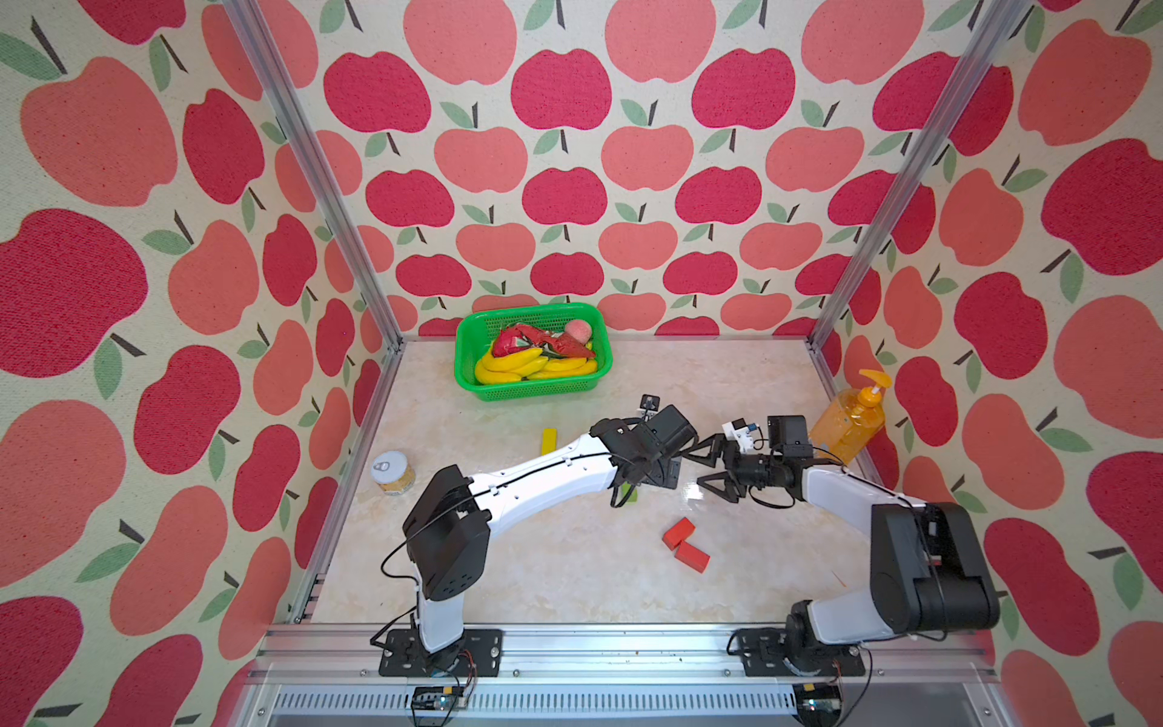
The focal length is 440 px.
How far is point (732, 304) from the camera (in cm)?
119.2
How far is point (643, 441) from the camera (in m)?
0.630
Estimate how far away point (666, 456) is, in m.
0.648
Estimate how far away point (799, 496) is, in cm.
67.5
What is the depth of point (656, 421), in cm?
63.4
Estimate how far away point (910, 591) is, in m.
0.444
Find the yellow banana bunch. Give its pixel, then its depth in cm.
(520, 366), 106.4 cm
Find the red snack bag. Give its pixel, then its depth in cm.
(522, 338), 110.0 cm
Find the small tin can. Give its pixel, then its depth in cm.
(391, 470), 91.8 cm
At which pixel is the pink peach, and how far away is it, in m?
(581, 329), 1.156 m
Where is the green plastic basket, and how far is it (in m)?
(478, 328), 1.153 m
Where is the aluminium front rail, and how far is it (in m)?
(926, 684), 0.781 m
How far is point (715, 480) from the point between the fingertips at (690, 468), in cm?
6.2
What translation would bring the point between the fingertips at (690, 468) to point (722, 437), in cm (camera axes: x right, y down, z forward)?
4.3, -6.9, -6.6
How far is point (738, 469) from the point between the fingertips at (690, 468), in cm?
10.5
